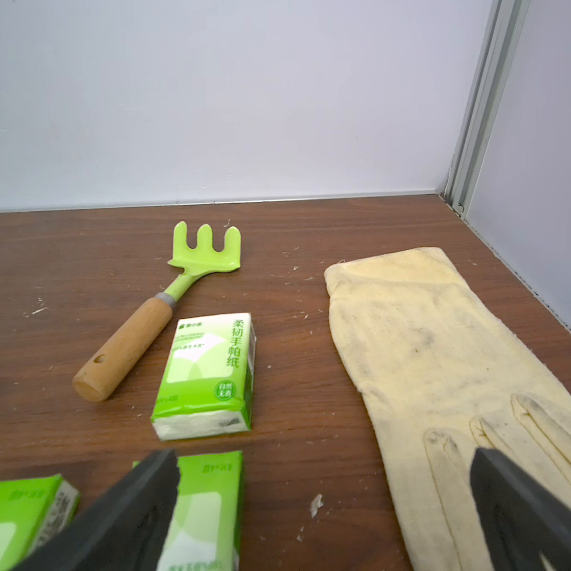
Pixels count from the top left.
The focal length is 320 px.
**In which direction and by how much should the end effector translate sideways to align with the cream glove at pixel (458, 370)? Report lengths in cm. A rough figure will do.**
Right: 10 cm

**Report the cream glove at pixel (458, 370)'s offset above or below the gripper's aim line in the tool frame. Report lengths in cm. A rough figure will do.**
Down: 6 cm

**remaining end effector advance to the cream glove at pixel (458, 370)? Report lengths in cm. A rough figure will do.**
11 cm

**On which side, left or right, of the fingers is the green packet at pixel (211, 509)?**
Left

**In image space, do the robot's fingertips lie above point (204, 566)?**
Yes

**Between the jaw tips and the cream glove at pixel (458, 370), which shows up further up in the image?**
The cream glove at pixel (458, 370)

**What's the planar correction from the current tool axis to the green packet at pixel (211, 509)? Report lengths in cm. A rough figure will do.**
Left: 5 cm, down: 6 cm

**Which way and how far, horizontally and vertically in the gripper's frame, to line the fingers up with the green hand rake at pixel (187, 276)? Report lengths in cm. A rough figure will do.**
Left: 12 cm, down: 4 cm

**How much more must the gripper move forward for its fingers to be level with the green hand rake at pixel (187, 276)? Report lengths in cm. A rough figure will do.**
22 cm

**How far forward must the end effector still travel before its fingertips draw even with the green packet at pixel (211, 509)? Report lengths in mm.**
24 mm

